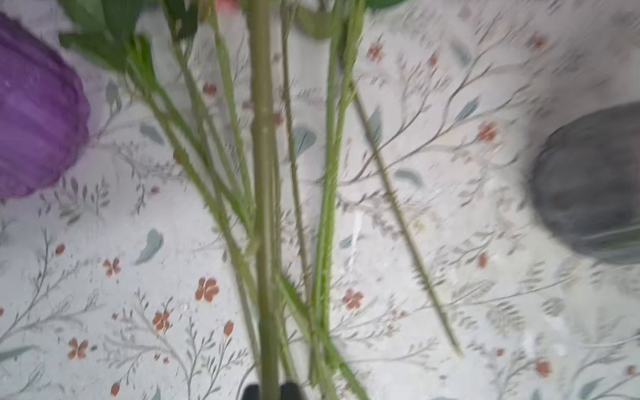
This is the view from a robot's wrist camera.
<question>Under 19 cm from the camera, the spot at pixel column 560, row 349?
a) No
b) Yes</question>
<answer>a) No</answer>
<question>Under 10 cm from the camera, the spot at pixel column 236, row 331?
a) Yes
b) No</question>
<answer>b) No</answer>
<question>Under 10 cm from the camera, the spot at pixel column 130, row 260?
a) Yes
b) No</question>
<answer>b) No</answer>
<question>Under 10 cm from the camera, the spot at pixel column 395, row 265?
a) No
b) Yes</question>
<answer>a) No</answer>
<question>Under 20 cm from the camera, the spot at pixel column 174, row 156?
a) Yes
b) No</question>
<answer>b) No</answer>
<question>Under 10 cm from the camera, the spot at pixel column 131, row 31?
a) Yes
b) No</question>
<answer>b) No</answer>
